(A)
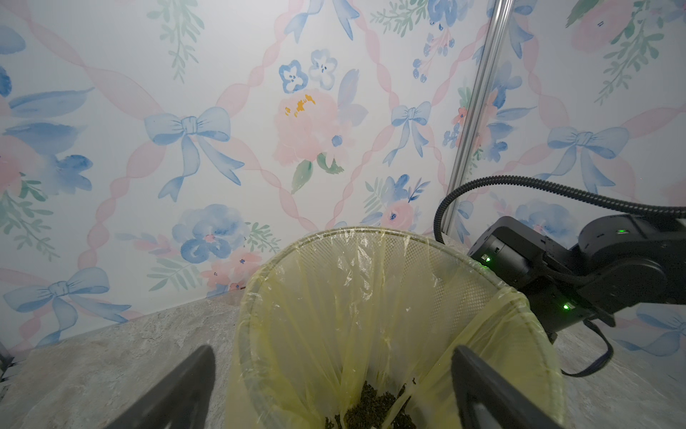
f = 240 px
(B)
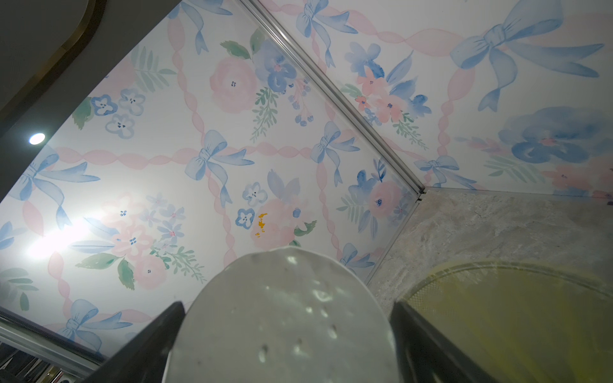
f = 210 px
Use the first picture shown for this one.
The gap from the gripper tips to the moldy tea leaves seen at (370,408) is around 33 centimetres.
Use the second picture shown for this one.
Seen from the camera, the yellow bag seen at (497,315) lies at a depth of 25 centimetres.
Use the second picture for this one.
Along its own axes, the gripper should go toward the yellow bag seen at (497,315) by 24 centimetres to the right and 15 centimetres down.
